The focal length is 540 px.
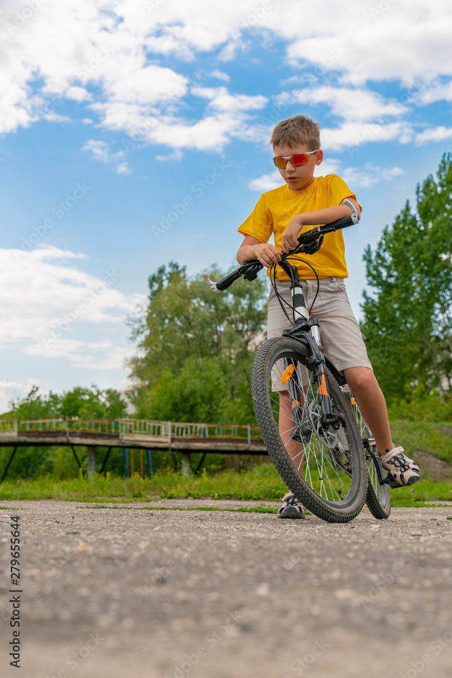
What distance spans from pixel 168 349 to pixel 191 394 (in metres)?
5.35

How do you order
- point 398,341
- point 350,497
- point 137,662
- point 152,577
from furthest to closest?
point 398,341 > point 350,497 > point 152,577 > point 137,662

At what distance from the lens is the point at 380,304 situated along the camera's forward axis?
109ft

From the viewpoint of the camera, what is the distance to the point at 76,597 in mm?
1111

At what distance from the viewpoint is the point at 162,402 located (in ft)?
104

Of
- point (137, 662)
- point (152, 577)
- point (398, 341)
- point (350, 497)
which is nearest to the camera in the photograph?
point (137, 662)

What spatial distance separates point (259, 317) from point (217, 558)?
3335 cm

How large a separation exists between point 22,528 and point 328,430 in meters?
1.86

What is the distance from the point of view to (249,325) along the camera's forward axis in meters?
35.1

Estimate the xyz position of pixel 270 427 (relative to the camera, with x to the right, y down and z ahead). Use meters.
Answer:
(0.23, 0.46, 2.81)

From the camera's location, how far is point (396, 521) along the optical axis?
341 centimetres

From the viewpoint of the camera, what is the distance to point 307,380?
11.0 ft

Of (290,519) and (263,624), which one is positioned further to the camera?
(290,519)

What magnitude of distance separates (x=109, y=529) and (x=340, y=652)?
155 cm

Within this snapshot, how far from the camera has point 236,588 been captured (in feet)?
3.96

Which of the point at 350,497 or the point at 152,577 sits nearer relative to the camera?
the point at 152,577

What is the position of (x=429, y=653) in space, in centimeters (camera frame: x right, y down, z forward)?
(34, 52, 89)

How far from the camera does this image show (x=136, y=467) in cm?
3441

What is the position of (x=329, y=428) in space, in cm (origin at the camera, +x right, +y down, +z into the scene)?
(63, 55, 331)

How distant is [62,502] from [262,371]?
5595mm

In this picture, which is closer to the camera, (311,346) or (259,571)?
(259,571)

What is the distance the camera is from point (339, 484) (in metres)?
3.53

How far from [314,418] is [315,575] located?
1.97m
